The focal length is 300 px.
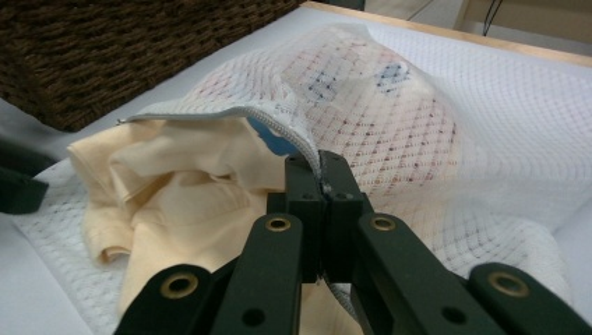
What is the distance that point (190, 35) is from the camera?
306 millimetres

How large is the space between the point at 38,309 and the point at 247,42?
1.027 ft

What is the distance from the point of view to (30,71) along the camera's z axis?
21.4 cm

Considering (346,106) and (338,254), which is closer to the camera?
(338,254)

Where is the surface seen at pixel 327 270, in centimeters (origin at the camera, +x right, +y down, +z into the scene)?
(0.9, 2.8, 8.3)

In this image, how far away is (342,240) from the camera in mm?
81

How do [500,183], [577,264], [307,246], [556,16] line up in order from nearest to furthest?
[307,246], [577,264], [500,183], [556,16]

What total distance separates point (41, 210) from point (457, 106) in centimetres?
31.8

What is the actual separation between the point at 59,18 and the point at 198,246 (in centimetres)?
19.5

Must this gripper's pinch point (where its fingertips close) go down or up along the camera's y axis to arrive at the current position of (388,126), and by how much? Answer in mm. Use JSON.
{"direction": "up", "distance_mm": 31}

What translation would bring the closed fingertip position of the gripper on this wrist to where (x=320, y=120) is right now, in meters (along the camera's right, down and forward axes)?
(0.006, -0.034, 0.067)

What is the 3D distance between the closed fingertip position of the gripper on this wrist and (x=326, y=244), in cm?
3.2

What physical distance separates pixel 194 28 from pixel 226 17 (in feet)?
0.153

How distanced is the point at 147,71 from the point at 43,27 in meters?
0.082

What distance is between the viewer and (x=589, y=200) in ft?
0.603

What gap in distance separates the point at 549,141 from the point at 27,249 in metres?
0.352

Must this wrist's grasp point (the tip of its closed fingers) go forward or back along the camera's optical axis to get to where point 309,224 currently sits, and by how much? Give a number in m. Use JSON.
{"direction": "back", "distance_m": 0.031}

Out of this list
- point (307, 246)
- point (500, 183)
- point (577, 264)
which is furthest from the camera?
point (500, 183)

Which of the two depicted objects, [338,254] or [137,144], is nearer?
[338,254]

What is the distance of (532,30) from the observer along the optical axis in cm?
110.3

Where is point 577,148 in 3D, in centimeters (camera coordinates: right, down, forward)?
(20.0, -1.3, 21.4)

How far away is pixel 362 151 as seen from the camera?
0.569 ft

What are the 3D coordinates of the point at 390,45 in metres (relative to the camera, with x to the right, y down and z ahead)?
(0.108, -0.139, 0.345)

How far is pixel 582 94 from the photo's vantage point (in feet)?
0.860

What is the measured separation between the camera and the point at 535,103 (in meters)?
0.255

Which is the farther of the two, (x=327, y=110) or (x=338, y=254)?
(x=327, y=110)

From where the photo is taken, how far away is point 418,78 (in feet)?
0.630
